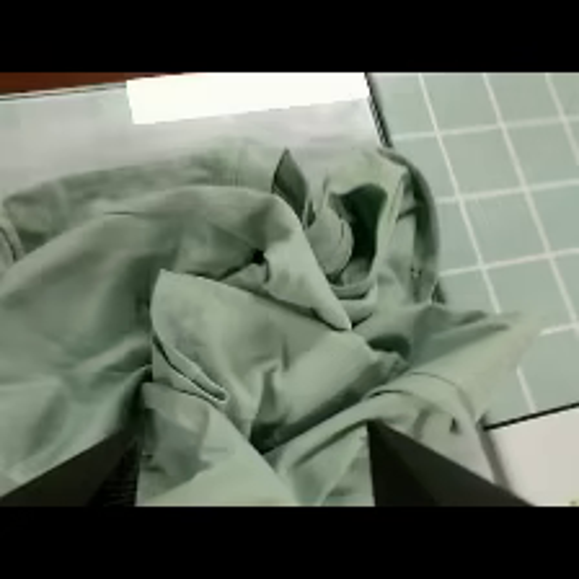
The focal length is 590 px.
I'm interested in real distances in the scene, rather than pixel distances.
the spot at (34, 267) to the spot at (27, 115) straight line: 11.9 cm.
depth reading for the spot at (283, 140): 41.2 cm.
the spot at (321, 334) z distance from camera: 35.5 cm.
true distance the spot at (321, 334) to the spot at (355, 394): 4.1 cm.
the spot at (34, 267) depth estimate: 33.4 cm.
